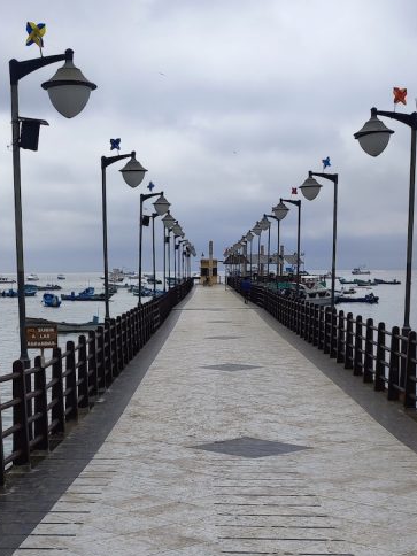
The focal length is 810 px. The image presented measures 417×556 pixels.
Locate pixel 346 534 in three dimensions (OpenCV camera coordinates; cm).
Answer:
(117, 218, 680)

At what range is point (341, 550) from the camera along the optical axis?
635cm

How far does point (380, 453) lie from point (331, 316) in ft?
41.4

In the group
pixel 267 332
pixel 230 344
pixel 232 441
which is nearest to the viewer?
pixel 232 441

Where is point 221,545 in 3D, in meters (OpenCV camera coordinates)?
(0.11, 2.18, 6.44)

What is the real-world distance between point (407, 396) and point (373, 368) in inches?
149

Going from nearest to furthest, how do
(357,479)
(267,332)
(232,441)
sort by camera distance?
(357,479)
(232,441)
(267,332)

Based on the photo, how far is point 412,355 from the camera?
14.1 meters

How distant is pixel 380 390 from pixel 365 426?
406 cm

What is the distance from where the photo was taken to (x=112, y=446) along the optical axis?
1067 centimetres

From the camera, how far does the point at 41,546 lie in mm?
6347

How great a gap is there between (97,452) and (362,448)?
3.48 m

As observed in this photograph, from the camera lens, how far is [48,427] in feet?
34.8

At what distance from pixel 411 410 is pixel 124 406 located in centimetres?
493

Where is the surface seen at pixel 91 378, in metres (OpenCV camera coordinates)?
(-2.22, 1.93, 15.18)

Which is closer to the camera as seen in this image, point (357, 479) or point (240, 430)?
point (357, 479)

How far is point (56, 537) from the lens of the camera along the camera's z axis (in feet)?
21.7

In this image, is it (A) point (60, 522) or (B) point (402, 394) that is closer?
(A) point (60, 522)

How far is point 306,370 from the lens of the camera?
19.6 m

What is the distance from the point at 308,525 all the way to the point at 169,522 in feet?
4.03

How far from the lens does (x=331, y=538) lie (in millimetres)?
6685

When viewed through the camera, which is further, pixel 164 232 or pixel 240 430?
pixel 164 232

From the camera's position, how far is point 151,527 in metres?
6.92
